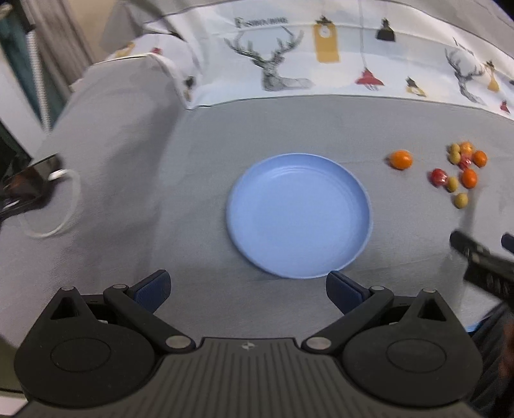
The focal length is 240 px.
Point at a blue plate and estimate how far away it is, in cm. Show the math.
Location: (298, 212)
Edge pixels: (226, 215), (371, 215)
Size in the image = 371 - 226 = 145 px
Real size ≈ 20.1 cm
Distance = focal length × real size / size in the image = 240 × 20.1 / 145 = 33.3 cm
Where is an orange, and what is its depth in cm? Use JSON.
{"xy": [400, 160], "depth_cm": 34.5}
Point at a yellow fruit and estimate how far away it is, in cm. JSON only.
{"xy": [452, 183], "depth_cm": 31.1}
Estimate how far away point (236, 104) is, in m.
0.499
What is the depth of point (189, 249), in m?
0.330
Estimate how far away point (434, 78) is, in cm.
44.9
